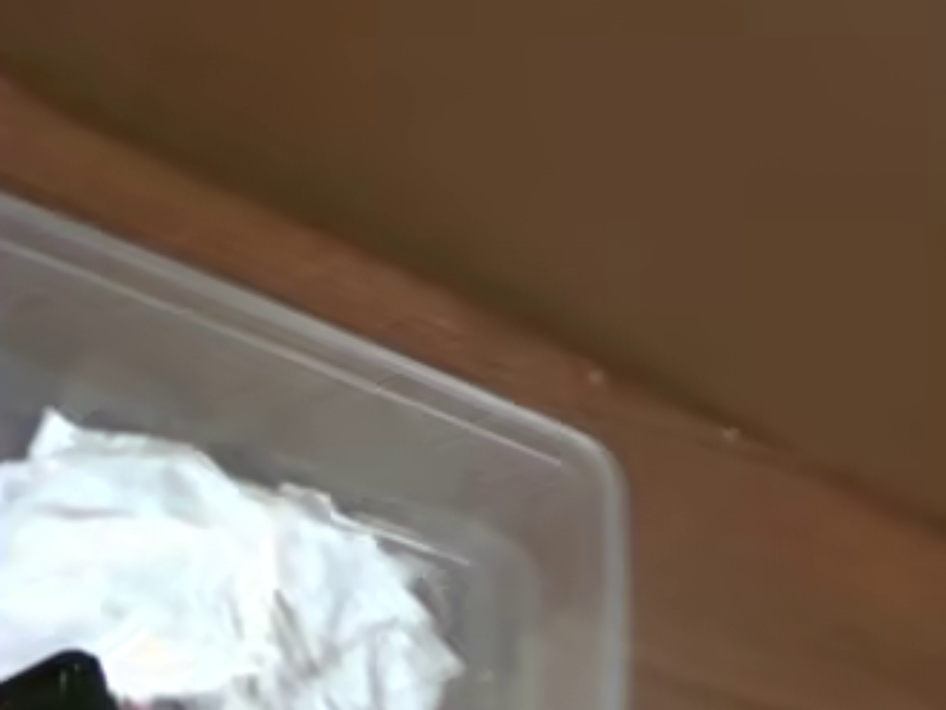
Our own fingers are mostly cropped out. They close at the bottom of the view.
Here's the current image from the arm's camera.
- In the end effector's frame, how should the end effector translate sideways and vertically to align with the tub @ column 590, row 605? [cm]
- Right: 1.0 cm, down: 14.3 cm
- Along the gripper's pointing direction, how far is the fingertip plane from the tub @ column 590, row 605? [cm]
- 18.5 cm
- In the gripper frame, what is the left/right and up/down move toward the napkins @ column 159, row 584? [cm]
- Left: 13.3 cm, down: 12.6 cm
